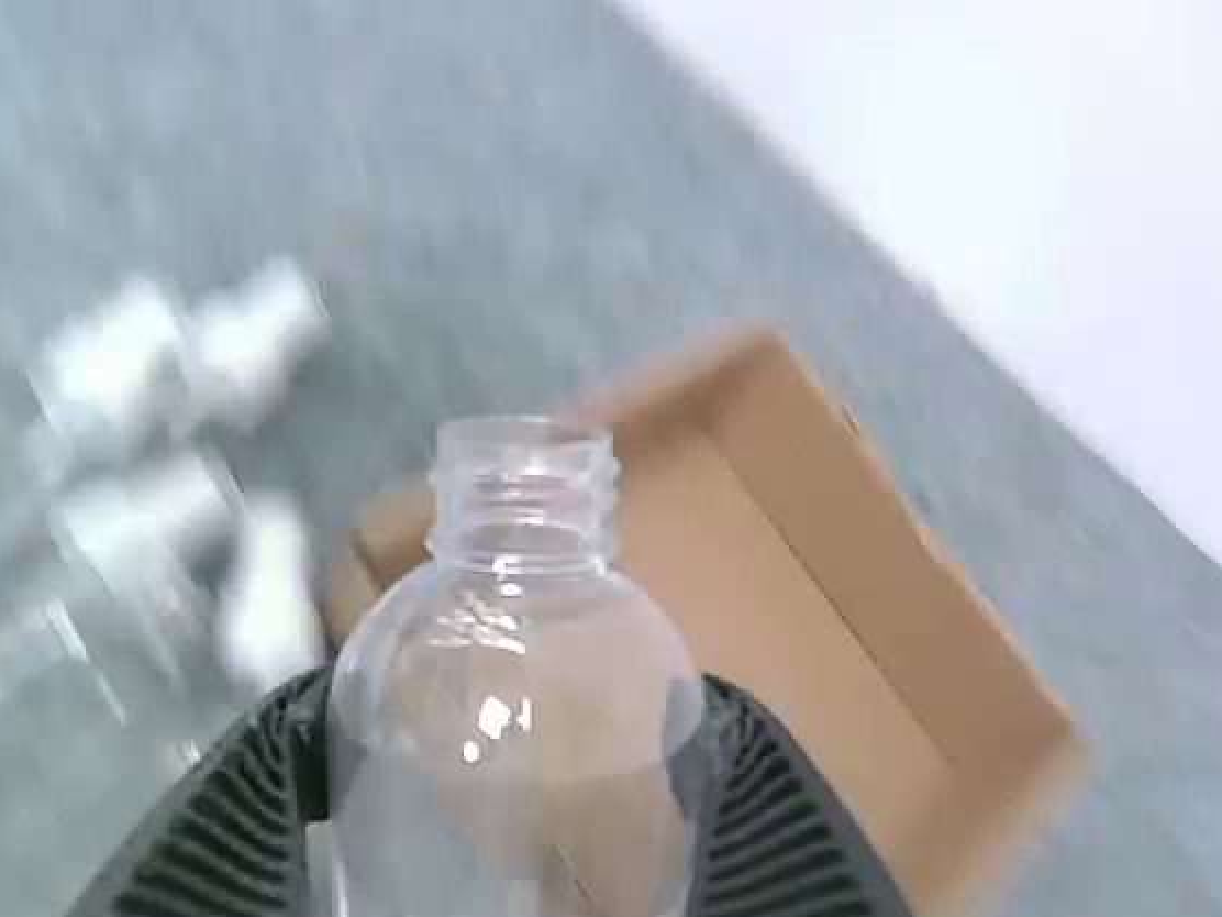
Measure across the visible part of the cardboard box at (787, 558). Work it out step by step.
Physical size ≈ 16.8 cm
Opposite edges: (647, 375), (1009, 845)
Apparent size = √((1009 − 647)² + (845 − 375)²) = 593 px
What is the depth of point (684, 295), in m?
0.374
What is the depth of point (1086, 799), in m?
0.350
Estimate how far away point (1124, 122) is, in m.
0.366
